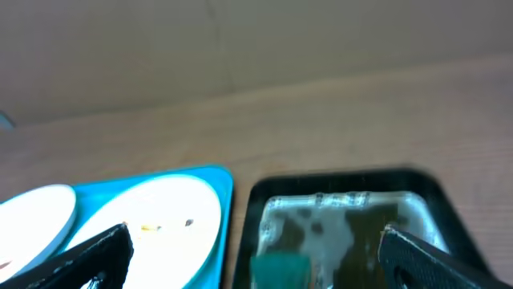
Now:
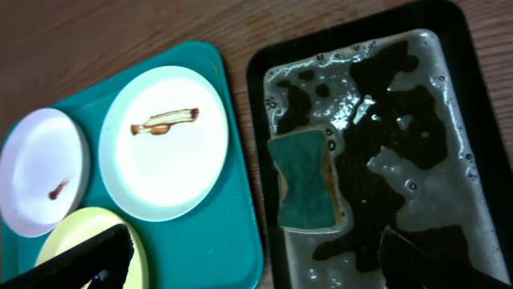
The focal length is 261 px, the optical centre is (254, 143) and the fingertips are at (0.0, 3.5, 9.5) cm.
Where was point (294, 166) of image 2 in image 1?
[275, 287]
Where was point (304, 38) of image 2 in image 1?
[306, 175]
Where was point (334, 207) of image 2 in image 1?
out of view
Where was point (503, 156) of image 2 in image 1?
out of view
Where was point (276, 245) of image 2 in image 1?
out of view
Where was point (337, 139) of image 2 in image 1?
[325, 276]
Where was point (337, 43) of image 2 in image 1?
[335, 189]
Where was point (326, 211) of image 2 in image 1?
out of view
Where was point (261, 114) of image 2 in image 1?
[253, 237]
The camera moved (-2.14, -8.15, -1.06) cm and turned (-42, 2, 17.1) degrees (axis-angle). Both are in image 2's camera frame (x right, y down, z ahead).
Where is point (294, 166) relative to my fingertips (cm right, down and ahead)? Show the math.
In image 1: (275, 287)
Lens distortion: small
Corrected for the turn = (275, 287) rotated by (42, -2, -17.1) degrees = (274, 75)
Disparity in y = 75 - 166 = -91 px
Pixels from centre = 75 - 143 = -68 px
Depth = (focal length * move down - pixels from centre * move ahead) / disparity = (261 * (-8.15) - (-68) * (-1.06)) / (-91) = (-2127.15 - 72.08) / (-91) = -2199.23 / (-91) = 24.2 cm
Right of the camera = (x - centre x) * depth / focal length = (294 - 254) * 24.2 / 261 = 3.7 cm
Down from the camera = (y - centre y) * depth / focal length = (166 - 143) * 24.2 / 261 = 2.1 cm
Offset = (right, down, depth) - fingertips = (3.7, 2.1, 24.2) - (0.0, 3.5, 9.5) = (3.7, -1.4, 14.7) cm
If I closed now, would that point be between the fingertips? no
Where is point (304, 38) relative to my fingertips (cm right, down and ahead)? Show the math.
In image 1: (306, 175)
Lens distortion: small
Corrected for the turn = (306, 175) rotated by (42, -2, -17.1) degrees = (282, -58)
Disparity in y = -58 - 38 = -96 px
Pixels from centre = -58 - 143 = -201 px
Depth = (focal length * move down - pixels from centre * move ahead) / disparity = (261 * (-8.15) - (-201) * (-1.06)) / (-96) = (-2127.15 - 213.06) / (-96) = -2340.21 / (-96) = 24.4 cm
Right of the camera = (x - centre x) * depth / focal length = (304 - 254) * 24.4 / 261 = 4.7 cm
Down from the camera = (y - centre y) * depth / focal length = (38 - 143) * 24.4 / 261 = -9.8 cm
Offset = (right, down, depth) - fingertips = (4.7, -9.8, 24.4) - (0.0, 3.5, 9.5) = (4.7, -13.3, 14.9) cm
If I closed now, would that point be between the fingertips? no
